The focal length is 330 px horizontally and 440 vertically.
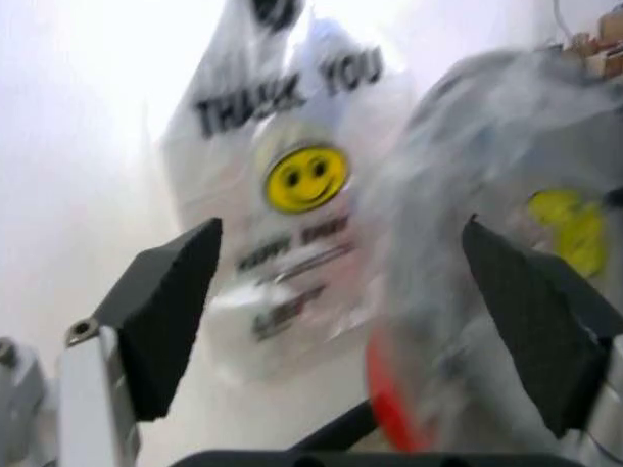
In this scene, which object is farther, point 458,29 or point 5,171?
point 458,29

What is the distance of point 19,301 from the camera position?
34.7cm

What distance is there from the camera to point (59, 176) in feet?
1.12

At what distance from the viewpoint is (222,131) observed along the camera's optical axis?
0.37 m

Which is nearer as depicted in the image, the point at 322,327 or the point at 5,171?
the point at 5,171

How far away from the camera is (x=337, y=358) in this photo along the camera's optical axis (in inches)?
20.61

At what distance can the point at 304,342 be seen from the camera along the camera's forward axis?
0.45 m

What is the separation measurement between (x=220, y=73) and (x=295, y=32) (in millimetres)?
97

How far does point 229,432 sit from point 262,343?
0.426ft

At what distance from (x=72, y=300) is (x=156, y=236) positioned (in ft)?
0.33

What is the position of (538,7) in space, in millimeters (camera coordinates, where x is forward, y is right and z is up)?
(599, 415, 309)

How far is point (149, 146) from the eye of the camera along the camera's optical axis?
37.2 centimetres

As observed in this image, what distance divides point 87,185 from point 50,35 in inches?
4.38

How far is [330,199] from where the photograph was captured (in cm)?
43.4

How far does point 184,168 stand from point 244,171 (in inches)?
2.77

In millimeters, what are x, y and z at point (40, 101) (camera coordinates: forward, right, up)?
(326, -267, 97)

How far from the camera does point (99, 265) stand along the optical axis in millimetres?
371

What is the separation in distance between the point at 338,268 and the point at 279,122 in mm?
163

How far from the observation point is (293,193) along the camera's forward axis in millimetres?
422

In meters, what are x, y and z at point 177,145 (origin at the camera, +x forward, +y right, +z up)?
(0.347, -0.140, 0.069)
